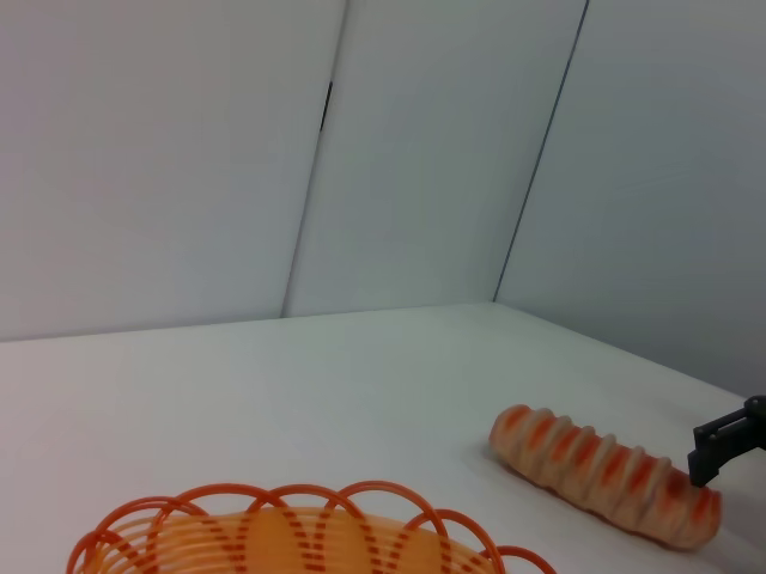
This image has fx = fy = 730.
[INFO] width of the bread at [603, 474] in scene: 0.05 m
